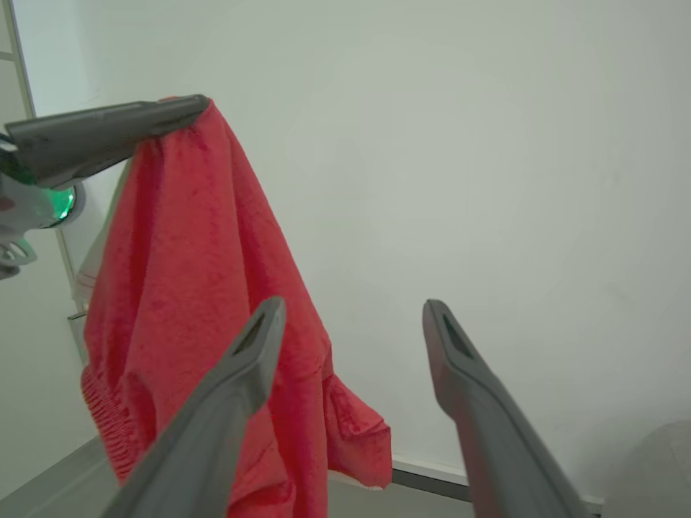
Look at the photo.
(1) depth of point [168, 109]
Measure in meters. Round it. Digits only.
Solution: 0.17
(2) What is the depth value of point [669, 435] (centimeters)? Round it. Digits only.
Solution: 35
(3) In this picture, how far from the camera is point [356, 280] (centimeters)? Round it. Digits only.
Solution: 63
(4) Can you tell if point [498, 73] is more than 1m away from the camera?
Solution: No
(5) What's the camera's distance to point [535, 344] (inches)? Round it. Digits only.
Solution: 21
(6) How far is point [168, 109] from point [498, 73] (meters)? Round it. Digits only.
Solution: 0.46
